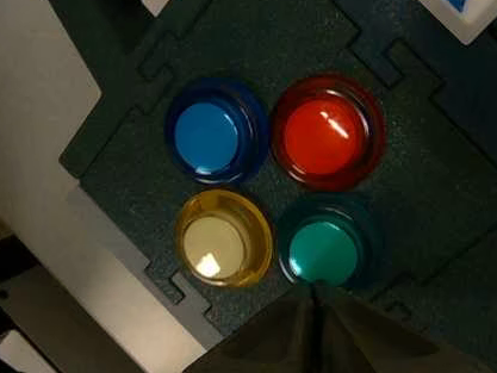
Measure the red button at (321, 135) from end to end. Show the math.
Real size: about 2.2 cm
Edge pixels: (284, 135), (362, 135)
Size in pixels = 362 - 284 = 78 px
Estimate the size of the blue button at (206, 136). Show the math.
Real size: about 2.1 cm
Edge pixels: (206, 103), (206, 173)
Size in pixels = 173 - 103 = 70 px
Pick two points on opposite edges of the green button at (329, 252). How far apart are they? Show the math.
Real size: about 2.0 cm
Edge pixels: (289, 246), (358, 257)
Size in pixels = sqrt((358 - 289)^2 + (257 - 246)^2) = 70 px
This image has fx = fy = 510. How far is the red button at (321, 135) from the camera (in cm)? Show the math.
Depth = focal length * real size / size in pixels = 510 * 2.2 / 78 = 14.4 cm
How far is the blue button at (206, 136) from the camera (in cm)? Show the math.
Depth = focal length * real size / size in pixels = 510 * 2.1 / 70 = 15.3 cm
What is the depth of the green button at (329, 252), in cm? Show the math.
Depth = focal length * real size / size in pixels = 510 * 2.0 / 70 = 14.6 cm
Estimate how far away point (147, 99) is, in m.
0.162
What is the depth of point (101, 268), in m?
0.284
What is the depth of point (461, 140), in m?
0.137
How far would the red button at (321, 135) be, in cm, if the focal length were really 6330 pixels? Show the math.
Depth = focal length * real size / size in pixels = 6330 * 2.2 / 78 = 178.5 cm
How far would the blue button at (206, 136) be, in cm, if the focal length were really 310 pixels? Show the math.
Depth = focal length * real size / size in pixels = 310 * 2.1 / 70 = 9.3 cm
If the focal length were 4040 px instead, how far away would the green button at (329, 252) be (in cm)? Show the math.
Depth = focal length * real size / size in pixels = 4040 * 2.0 / 70 = 115.4 cm
